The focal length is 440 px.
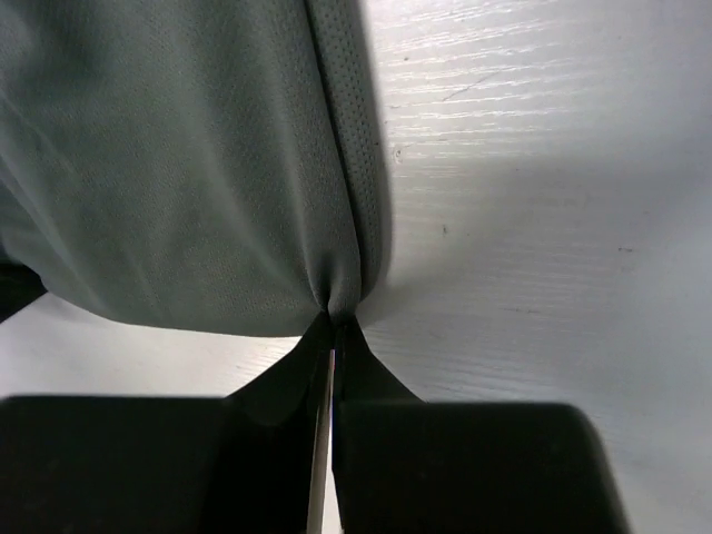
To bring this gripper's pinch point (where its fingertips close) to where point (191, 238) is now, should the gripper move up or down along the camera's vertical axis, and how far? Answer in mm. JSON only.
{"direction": "up", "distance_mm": 29}

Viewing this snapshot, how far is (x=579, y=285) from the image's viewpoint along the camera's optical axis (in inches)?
4.14

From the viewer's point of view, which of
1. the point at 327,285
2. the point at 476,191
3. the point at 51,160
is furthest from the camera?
the point at 51,160

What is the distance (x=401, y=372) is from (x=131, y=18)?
0.131 m

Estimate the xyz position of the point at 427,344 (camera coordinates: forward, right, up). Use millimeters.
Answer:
(139, 23, -22)

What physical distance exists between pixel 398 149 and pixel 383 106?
0.035 feet

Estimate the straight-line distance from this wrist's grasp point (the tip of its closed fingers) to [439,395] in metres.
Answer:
0.044

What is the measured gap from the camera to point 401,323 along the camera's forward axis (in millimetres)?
138

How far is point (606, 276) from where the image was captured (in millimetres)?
101

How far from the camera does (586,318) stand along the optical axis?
0.110m

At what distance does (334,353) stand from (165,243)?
0.280ft

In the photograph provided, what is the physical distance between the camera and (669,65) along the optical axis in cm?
7.4

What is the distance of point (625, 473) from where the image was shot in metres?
0.136

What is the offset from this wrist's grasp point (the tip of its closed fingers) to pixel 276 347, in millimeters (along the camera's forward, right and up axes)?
(25, -26, -13)

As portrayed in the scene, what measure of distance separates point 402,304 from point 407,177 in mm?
42

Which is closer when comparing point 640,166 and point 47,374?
point 640,166

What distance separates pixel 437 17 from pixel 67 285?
20.3 cm

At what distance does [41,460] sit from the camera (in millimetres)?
31

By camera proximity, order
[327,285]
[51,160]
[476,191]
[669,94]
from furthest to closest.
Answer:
[51,160] → [327,285] → [476,191] → [669,94]

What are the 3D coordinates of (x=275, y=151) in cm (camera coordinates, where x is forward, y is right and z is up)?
(11.5, -2.1, 3.2)

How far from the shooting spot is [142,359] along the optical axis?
241 millimetres

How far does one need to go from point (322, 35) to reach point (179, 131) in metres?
0.055

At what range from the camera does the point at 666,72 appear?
75mm

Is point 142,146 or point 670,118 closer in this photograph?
point 670,118

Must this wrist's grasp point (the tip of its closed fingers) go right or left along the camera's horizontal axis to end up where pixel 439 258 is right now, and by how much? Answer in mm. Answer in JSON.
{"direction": "right", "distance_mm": 29}

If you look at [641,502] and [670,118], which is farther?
[641,502]

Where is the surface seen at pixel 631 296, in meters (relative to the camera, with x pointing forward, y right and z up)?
(0.101, 0.065, -0.005)
